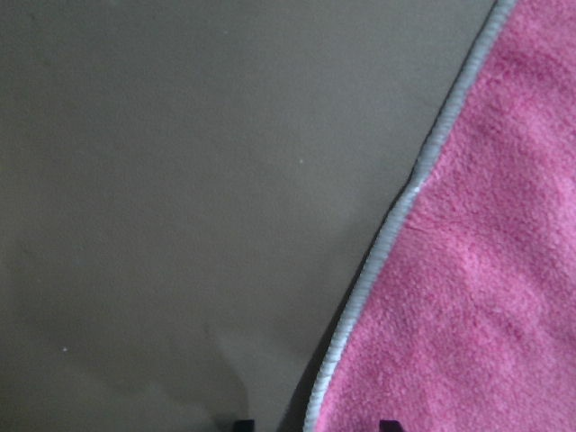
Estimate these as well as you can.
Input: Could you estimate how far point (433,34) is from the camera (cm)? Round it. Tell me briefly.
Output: Around 16 centimeters.
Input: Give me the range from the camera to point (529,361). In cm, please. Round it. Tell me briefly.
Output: Roughly 16 centimeters from the viewpoint.
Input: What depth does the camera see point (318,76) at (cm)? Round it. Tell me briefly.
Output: 16 centimeters from the camera.
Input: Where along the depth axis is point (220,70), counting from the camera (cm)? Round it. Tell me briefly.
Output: Looks like 15 centimeters.
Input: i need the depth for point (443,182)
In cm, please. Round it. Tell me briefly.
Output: Looks like 16 centimeters.
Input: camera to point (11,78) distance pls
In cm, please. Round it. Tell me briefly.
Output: Looks like 15 centimeters.
